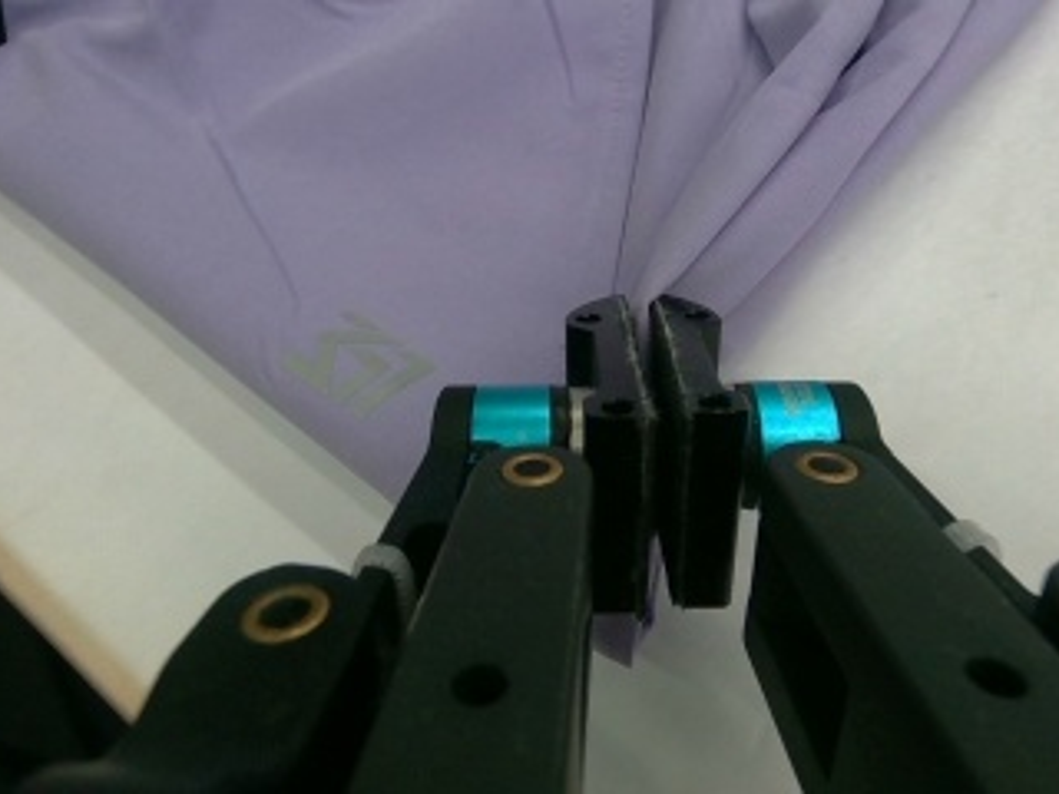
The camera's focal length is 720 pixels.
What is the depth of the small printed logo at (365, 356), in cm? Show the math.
True span: about 1.6 cm
Endpoints: (335, 399), (383, 332)
Apparent span = sqrt((383 - 335)^2 + (399 - 332)^2) = 82 px
Distance = focal length * true span / apparent span = 720 * 1.6 / 82 = 14.0 cm
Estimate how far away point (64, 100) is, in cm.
18.5
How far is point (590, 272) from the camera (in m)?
0.132
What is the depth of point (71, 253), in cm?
19.5
